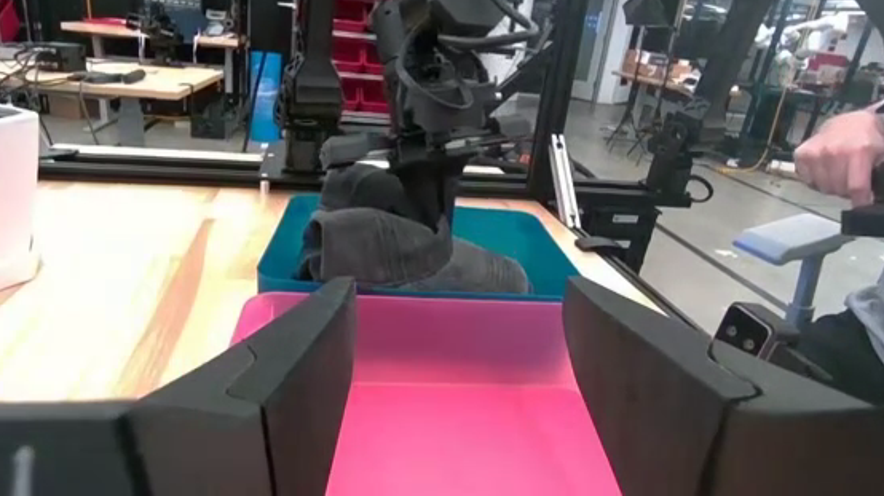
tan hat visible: NO.
